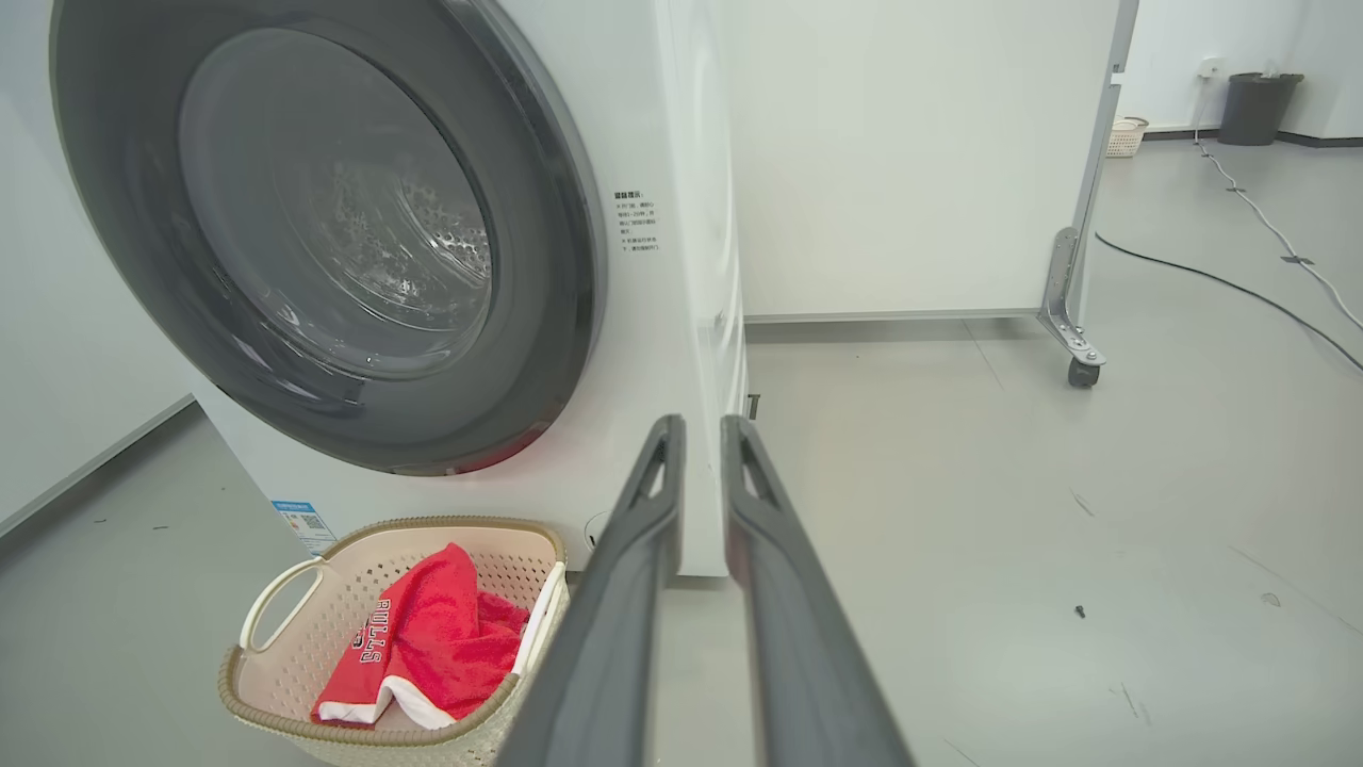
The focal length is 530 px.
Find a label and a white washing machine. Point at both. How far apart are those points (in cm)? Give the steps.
Label: pixel (636, 211), depth ≈ 37.6 cm
White washing machine: pixel (405, 188), depth ≈ 42.2 cm
Gap in the image plane ≈ 19.3 cm
Depth gap = 42.2 - 37.6 = 4.6 cm
Distance = √(gap in the image plane² + depth gap²) = √(19.3² + 4.6²) = 19.8 cm
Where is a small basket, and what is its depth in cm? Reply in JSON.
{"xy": [272, 678], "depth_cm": 46.3}
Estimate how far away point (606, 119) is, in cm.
34.6
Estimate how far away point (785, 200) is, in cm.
94.5
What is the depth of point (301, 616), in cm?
51.0
